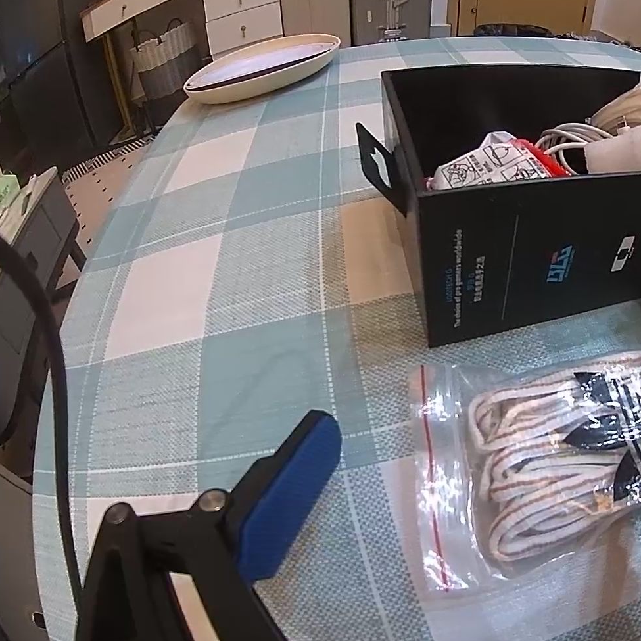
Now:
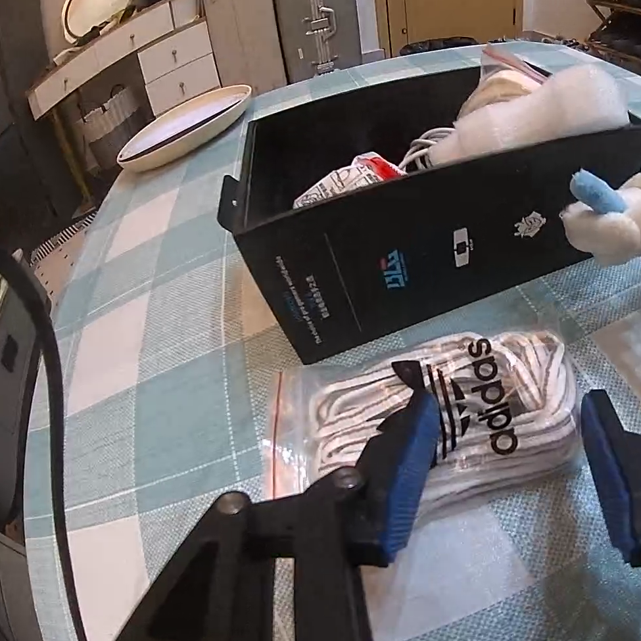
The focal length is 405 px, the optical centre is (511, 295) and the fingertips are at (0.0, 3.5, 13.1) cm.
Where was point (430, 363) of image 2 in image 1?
[615, 378]
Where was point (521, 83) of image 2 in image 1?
out of view
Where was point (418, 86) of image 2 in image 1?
[555, 77]
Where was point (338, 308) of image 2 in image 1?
[492, 294]
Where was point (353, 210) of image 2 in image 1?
[544, 198]
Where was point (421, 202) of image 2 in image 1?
[603, 203]
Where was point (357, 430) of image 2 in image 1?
[539, 444]
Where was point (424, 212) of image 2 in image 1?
[603, 213]
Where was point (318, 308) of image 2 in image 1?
[474, 290]
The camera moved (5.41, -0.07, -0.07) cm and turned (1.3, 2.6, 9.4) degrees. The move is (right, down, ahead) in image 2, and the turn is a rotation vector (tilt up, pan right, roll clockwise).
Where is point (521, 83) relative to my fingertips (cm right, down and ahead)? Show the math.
In image 1: out of view, so can't triangulate
Estimated depth ≈ 18.4 cm
Right of the camera ≈ 0.5 cm
Down from the camera ≈ -10.7 cm
From the fingertips = (right, down, depth) − fingertips = (0.5, -10.7, 18.4) − (0.0, 3.5, 13.1) = (0.5, -14.2, 5.3) cm
Between the fingers? no
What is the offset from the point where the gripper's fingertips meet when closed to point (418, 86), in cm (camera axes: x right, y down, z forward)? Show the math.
In image 1: (555, 77)
Lens distortion: too large to triangulate
Estimated depth ≈ 21.2 cm
Right of the camera ≈ -5.5 cm
Down from the camera ≈ -12.4 cm
From the fingertips = (right, down, depth) − fingertips = (-5.5, -12.4, 21.2) − (0.0, 3.5, 13.1) = (-5.5, -15.9, 8.1) cm
Between the fingers? no
